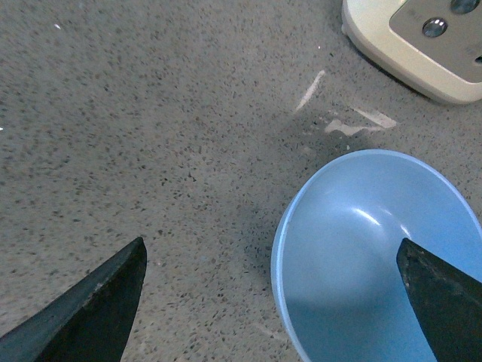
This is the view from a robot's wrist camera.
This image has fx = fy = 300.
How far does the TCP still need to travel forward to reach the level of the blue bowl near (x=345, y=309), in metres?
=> 0.052 metres.
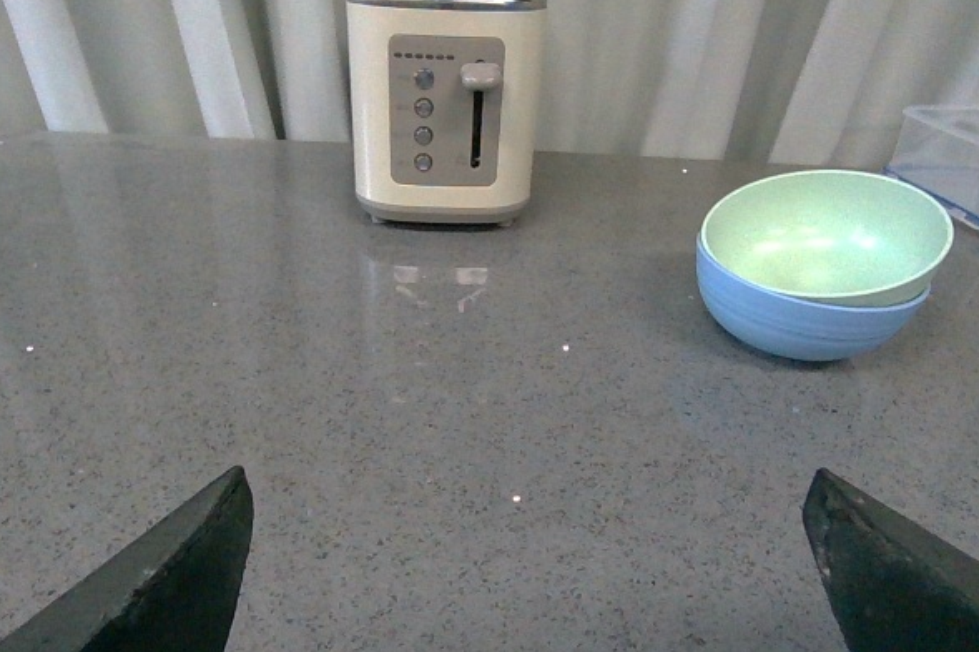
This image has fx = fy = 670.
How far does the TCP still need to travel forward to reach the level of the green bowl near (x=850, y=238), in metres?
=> 0.338 metres.
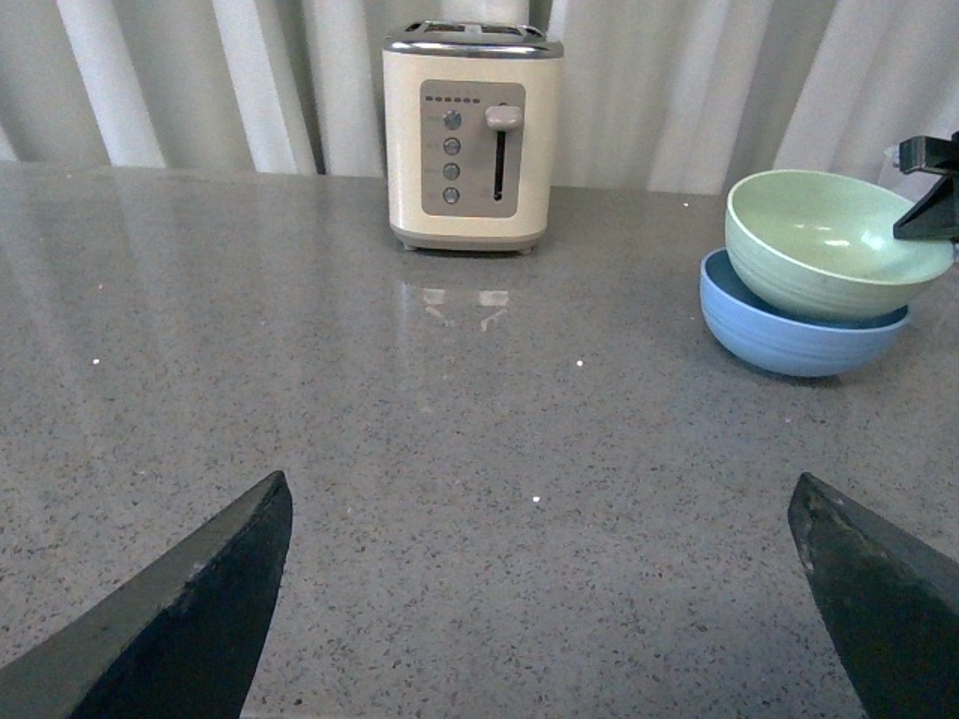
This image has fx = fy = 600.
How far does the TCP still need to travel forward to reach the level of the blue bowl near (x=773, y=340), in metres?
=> 0.250 metres.
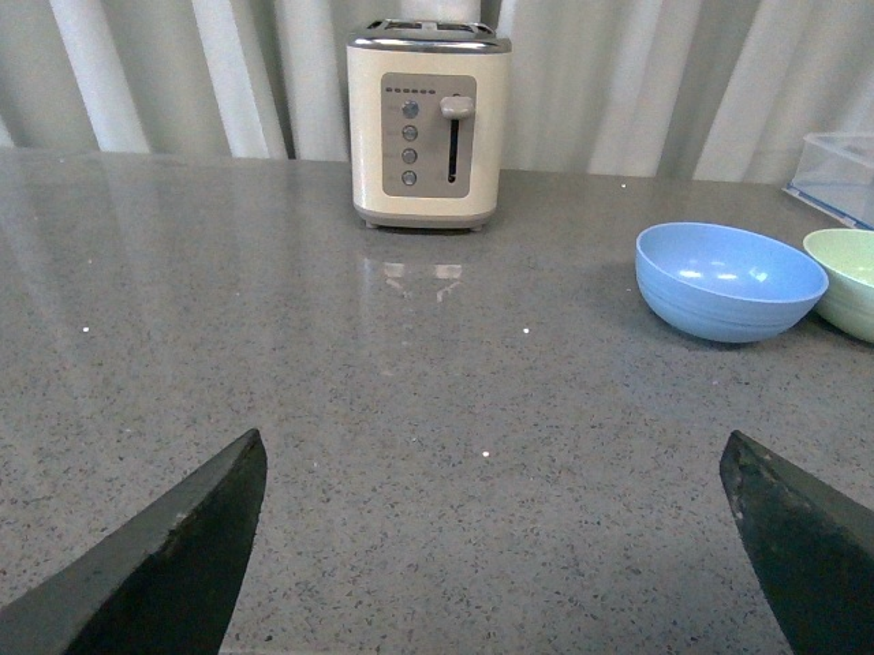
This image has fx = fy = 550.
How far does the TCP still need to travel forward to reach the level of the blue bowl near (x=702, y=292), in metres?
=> 0.248 metres.
